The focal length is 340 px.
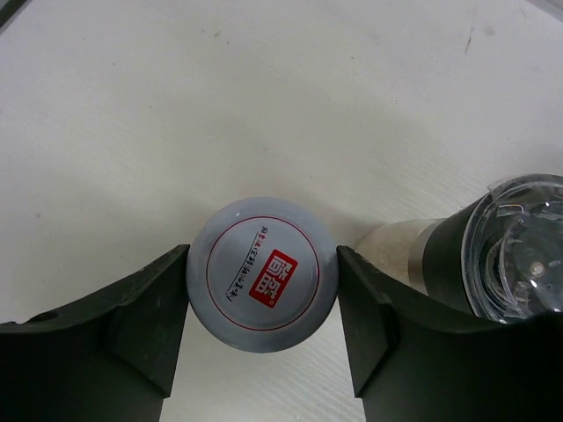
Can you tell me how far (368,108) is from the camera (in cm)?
25.7

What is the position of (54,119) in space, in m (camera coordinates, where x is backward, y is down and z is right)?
(-0.236, -0.067, -0.153)

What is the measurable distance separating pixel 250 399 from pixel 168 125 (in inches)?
7.57

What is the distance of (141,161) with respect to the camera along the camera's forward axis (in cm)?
23.6

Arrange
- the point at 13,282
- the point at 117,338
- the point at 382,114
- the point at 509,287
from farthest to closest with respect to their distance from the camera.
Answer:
the point at 382,114 → the point at 13,282 → the point at 509,287 → the point at 117,338

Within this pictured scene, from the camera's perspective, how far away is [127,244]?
0.23 metres

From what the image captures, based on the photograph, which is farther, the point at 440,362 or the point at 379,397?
the point at 379,397

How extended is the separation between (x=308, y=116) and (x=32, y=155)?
0.19m

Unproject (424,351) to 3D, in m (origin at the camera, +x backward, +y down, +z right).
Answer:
(-0.058, 0.023, 0.026)

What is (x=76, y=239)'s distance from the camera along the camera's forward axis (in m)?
0.22

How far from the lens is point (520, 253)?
0.11 metres

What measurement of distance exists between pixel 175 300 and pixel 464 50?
0.29 meters

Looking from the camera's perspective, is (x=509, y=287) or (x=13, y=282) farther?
(x=13, y=282)

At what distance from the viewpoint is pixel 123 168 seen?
23.4 centimetres

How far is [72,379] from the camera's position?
0.06 m

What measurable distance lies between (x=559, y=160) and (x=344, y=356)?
0.23 metres

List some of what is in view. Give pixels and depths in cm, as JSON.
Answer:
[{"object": "grey-lidded shaker", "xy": [519, 251], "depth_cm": 10.6}]

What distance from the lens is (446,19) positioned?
277 millimetres
